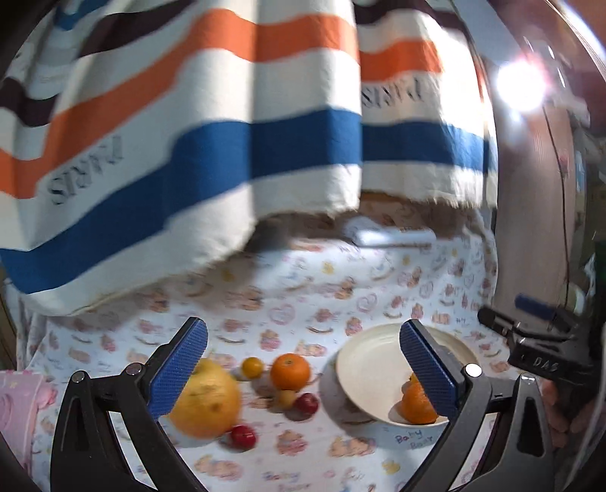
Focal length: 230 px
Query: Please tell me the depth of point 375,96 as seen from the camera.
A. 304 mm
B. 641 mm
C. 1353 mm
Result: A
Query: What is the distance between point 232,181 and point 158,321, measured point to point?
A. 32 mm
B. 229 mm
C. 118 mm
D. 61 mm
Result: B
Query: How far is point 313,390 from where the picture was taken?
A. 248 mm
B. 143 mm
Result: A
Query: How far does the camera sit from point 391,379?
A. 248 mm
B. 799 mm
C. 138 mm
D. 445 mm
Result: A
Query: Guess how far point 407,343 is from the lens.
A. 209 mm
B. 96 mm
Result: B
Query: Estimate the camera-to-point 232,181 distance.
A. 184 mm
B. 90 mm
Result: A
